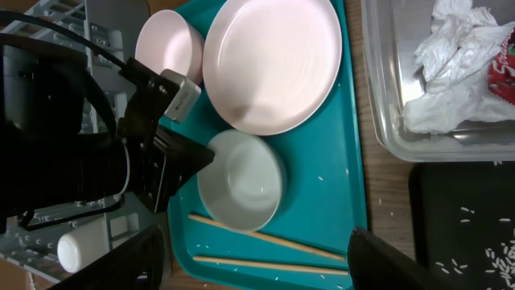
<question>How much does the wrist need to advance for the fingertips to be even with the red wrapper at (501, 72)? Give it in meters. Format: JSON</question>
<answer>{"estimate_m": 0.119}</answer>
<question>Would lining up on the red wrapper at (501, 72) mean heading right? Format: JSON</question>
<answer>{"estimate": true}</answer>
